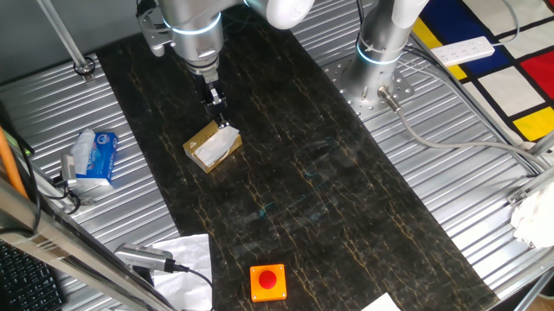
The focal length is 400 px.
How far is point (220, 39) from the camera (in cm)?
73.8
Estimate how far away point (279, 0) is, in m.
0.61
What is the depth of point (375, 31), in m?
1.00
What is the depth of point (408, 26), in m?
0.97
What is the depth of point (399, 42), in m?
1.02
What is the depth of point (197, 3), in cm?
63.0
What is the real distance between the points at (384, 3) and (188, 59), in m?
0.49
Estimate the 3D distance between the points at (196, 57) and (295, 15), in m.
0.20
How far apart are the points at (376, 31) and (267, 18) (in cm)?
45.3
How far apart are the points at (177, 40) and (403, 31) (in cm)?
57.3
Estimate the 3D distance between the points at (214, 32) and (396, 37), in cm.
50.7
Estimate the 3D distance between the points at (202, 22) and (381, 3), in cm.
47.6
